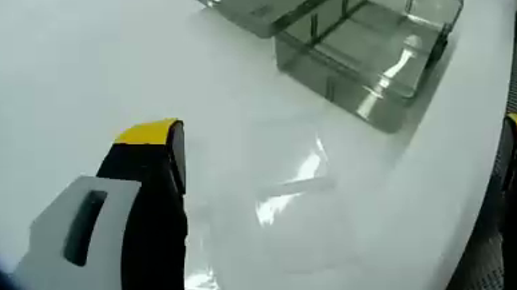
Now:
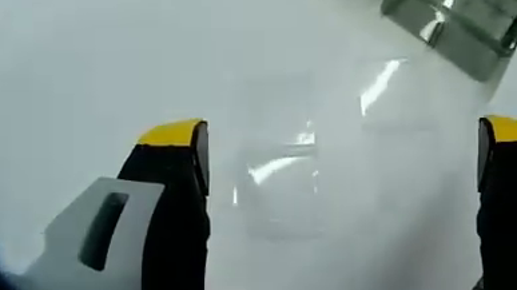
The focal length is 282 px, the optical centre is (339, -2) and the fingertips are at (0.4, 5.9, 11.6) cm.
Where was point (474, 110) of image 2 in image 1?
[383, 167]
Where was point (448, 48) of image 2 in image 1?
[346, 102]
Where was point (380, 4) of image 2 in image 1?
[275, 62]
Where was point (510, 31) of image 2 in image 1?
[422, 74]
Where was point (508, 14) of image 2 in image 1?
[421, 54]
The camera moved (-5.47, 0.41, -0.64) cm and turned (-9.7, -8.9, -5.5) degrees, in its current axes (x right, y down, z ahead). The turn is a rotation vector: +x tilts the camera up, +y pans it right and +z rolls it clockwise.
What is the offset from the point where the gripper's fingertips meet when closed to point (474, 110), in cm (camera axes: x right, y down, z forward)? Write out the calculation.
Match in image 1: (383, 167)
Lens distortion: too large to triangulate
Estimated depth ≈ 18.3 cm
Right of the camera ≈ 10.2 cm
Down from the camera ≈ 8.4 cm
From the fingertips = (right, down, depth) − fingertips = (10.2, 8.4, 18.3) − (0.4, 5.9, 11.6) = (9.8, 2.5, 6.7) cm
If I closed now, would that point be between the fingertips? no
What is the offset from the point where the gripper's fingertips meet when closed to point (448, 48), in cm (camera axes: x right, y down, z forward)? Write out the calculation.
Match in image 1: (346, 102)
Lens distortion: too large to triangulate
Estimated depth ≈ 21.0 cm
Right of the camera ≈ 8.6 cm
Down from the camera ≈ 4.0 cm
From the fingertips = (right, down, depth) − fingertips = (8.6, 4.0, 21.0) − (0.4, 5.9, 11.6) = (8.2, -1.9, 9.4) cm
If I closed now, would that point be between the fingertips? no
